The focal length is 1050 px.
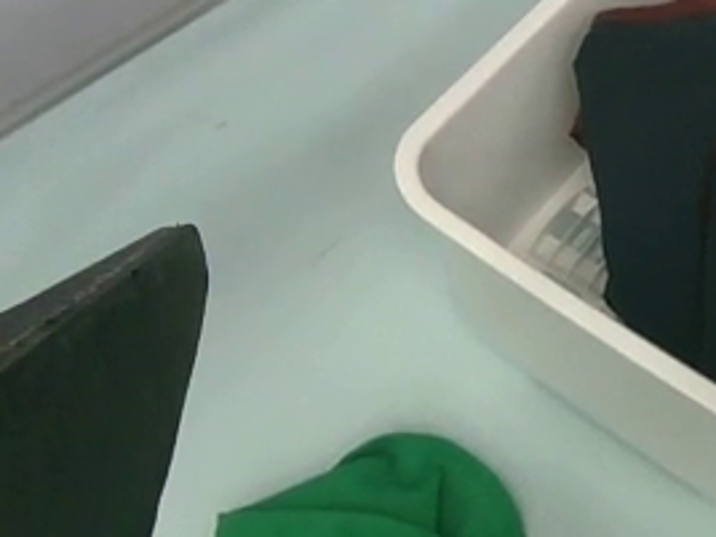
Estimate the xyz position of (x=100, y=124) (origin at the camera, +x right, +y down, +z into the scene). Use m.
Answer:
(-0.187, -0.108, 0.795)

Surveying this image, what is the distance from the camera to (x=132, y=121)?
79.2 cm

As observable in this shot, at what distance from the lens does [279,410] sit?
2.126 ft

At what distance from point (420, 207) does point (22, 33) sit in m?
0.464

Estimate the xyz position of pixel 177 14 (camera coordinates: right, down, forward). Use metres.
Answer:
(-0.146, -0.208, 0.861)

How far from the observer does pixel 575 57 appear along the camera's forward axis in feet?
1.863

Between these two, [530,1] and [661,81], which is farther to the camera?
[530,1]

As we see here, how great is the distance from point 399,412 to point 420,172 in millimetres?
172

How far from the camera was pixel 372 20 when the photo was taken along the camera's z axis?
811 millimetres

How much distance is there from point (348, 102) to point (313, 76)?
4.0cm

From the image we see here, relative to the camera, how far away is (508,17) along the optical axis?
79.1cm

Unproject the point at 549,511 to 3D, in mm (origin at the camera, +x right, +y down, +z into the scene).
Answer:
(106, 132, 586)

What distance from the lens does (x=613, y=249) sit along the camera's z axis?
547 millimetres

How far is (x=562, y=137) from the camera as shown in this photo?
25.06 inches

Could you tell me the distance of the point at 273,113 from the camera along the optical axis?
0.774 meters

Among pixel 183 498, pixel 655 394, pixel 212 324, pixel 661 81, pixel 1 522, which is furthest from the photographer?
pixel 212 324

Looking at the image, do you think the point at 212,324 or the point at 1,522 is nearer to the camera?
the point at 1,522

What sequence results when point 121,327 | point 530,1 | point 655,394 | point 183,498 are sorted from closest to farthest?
point 121,327, point 655,394, point 183,498, point 530,1

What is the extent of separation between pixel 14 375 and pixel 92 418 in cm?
1.9

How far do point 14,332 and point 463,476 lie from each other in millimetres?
504

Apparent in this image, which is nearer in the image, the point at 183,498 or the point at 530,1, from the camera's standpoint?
the point at 183,498

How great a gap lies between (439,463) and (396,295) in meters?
0.121

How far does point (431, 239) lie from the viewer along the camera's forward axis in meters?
0.693
